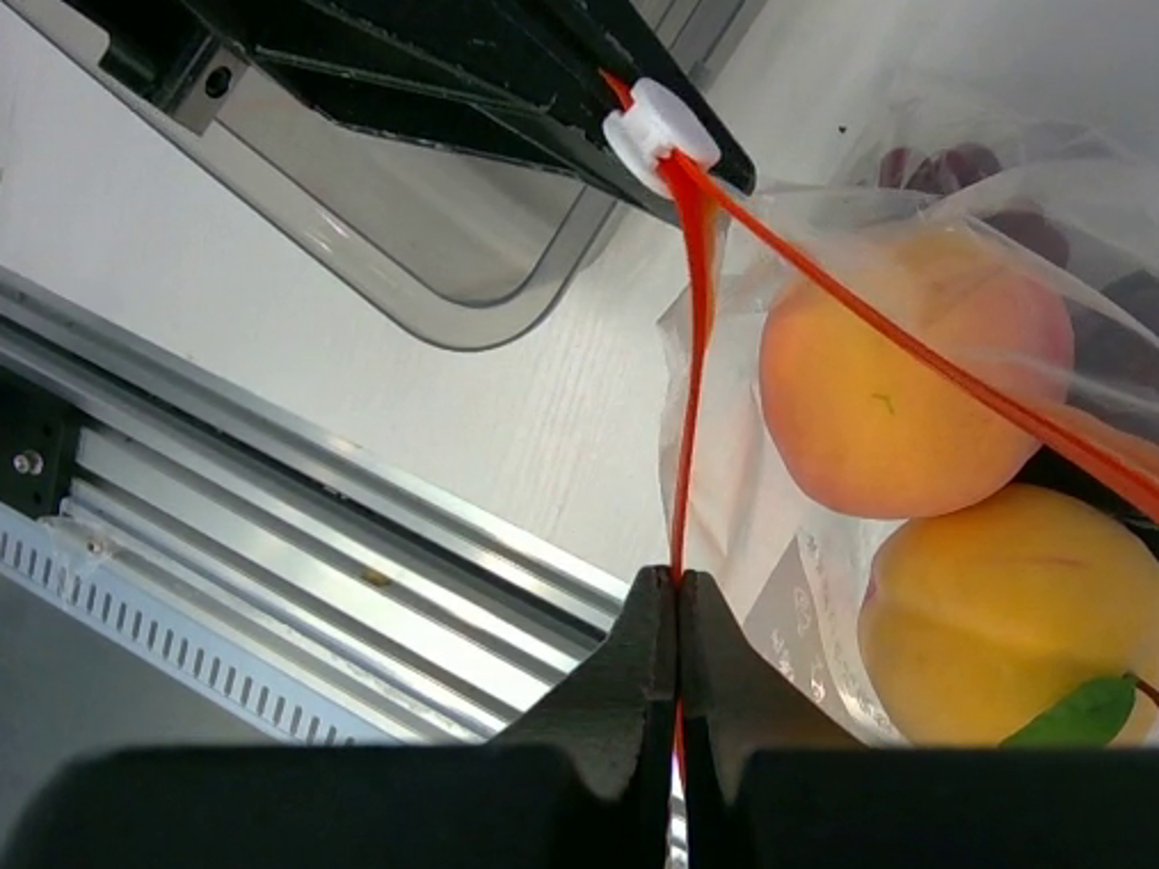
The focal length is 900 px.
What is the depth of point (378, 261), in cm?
30.0
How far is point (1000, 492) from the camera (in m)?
0.229
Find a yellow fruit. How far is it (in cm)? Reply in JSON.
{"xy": [1016, 598], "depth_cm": 21.3}
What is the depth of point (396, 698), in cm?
44.3
